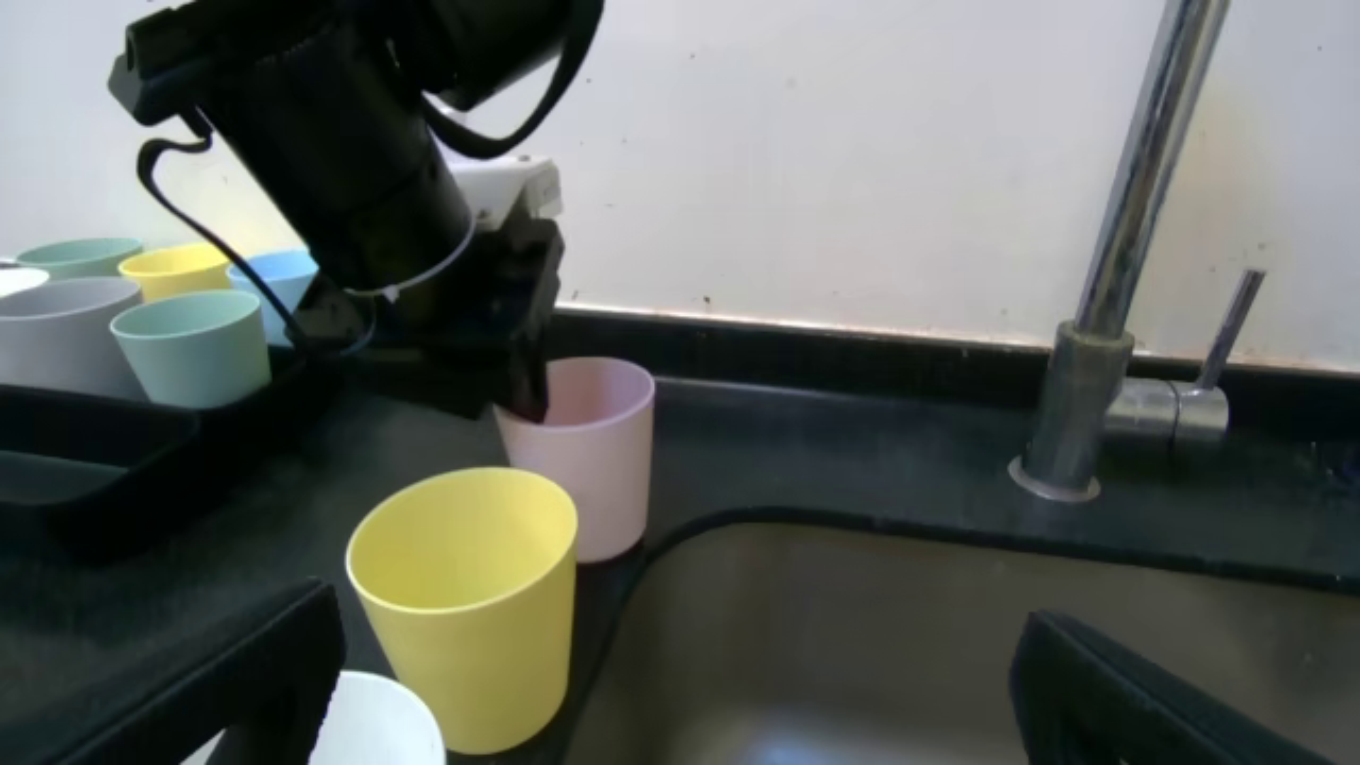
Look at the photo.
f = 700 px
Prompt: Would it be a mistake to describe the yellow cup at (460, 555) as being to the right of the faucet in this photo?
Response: Yes.

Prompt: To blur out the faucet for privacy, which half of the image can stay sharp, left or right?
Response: Left.

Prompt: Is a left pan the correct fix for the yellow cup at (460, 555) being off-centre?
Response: Yes.

